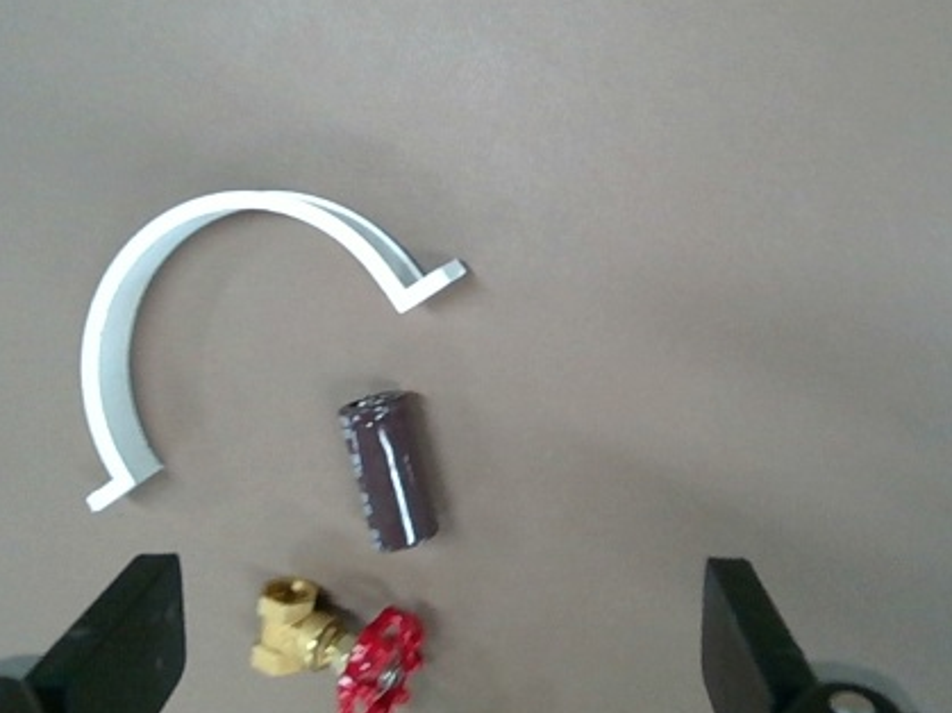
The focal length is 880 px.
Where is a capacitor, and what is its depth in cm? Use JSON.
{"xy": [389, 473], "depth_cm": 36.5}
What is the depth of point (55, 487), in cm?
42.3
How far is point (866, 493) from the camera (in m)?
0.352
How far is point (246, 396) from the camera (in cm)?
40.0
